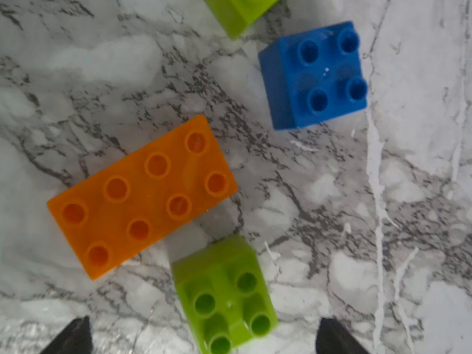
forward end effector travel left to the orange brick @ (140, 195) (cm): 2.7
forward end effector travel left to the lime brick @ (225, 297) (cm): 1.4
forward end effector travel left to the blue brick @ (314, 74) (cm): 5.0
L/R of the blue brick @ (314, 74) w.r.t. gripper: right
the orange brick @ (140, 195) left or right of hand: left
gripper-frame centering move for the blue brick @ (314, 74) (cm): 4.2 right and 6.5 up
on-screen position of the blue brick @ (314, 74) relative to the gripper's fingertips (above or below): above
